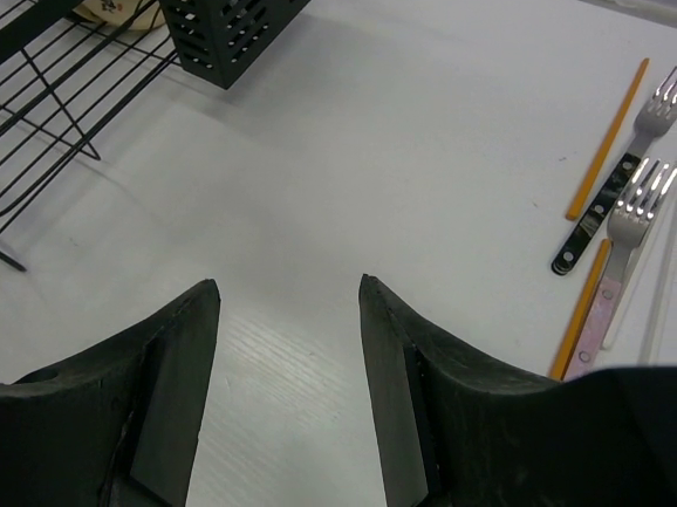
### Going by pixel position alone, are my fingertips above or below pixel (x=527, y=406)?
above

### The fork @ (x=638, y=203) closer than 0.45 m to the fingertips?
yes

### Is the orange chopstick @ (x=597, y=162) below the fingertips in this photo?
no

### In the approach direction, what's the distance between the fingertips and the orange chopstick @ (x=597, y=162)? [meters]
0.181 m

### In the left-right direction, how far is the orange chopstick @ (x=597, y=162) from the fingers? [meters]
right 0.230 m

